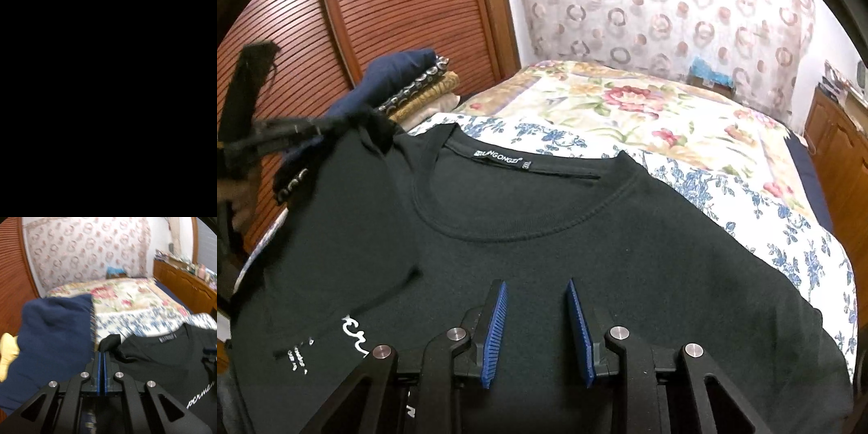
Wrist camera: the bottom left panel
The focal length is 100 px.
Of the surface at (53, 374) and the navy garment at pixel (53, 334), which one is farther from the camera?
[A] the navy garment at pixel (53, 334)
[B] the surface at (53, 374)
A
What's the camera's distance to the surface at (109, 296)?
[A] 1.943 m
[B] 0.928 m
B
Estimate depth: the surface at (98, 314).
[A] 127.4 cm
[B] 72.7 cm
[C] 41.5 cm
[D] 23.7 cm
B
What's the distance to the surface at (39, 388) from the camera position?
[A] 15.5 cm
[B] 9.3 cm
B
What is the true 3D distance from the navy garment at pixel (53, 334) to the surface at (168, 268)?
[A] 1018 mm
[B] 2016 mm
B
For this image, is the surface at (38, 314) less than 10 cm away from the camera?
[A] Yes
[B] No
B
